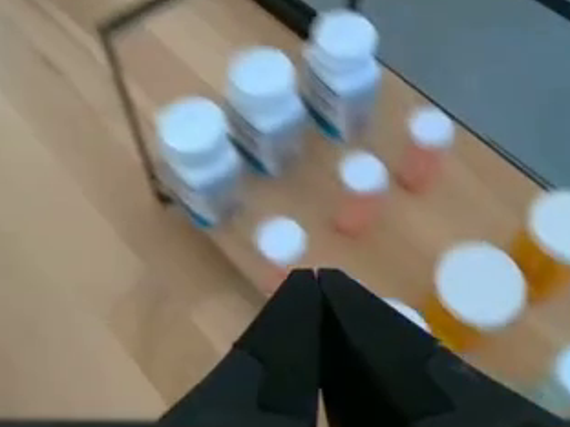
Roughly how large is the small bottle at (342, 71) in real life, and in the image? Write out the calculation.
Actual size ≈ 8.8 cm
Edge pixels: (342, 11), (342, 139)
Size in the image = 139 − 11 = 128 px
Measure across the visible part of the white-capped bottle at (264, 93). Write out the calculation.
Actual size ≈ 8.4 cm
Edge pixels: (262, 47), (270, 173)
Size in the image = √((270 − 262)² + (173 − 47)²) = 126 px
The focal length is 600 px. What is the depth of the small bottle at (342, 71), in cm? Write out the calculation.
Depth = focal length × actual size ÷ size in the image = 600 × 8.8 ÷ 128 = 41.2 cm
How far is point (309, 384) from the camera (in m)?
0.07
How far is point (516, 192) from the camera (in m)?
0.41
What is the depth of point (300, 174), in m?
0.42
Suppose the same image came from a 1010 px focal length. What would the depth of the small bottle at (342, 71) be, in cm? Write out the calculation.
Depth = focal length × actual size ÷ size in the image = 1010 × 8.8 ÷ 128 = 69.4 cm
